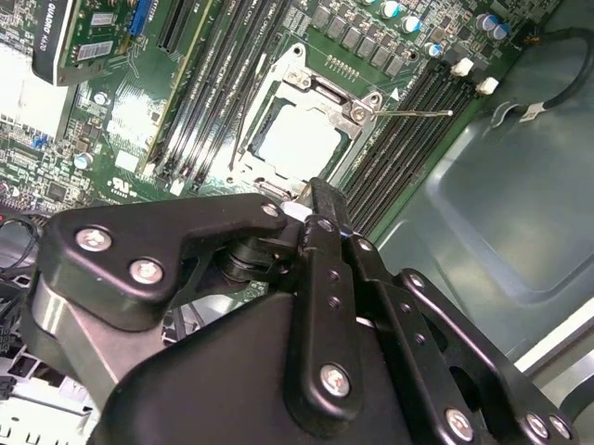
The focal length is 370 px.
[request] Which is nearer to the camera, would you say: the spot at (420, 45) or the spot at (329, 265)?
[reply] spot at (329, 265)
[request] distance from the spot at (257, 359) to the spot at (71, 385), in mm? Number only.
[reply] 250
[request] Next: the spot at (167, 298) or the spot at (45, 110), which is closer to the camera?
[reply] spot at (167, 298)
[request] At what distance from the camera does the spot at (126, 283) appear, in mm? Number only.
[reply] 64
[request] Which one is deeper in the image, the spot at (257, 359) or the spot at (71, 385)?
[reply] spot at (71, 385)
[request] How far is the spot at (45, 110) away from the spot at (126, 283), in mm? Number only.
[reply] 217
